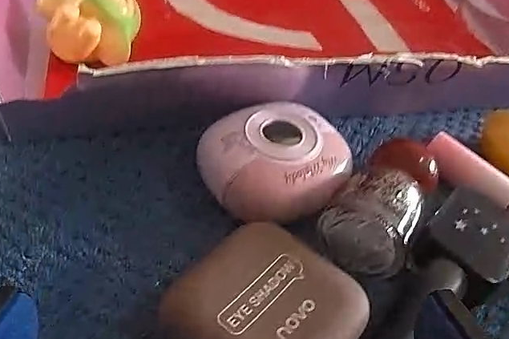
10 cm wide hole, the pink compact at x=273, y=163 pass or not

Yes

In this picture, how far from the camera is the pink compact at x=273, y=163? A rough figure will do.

Around 16 cm

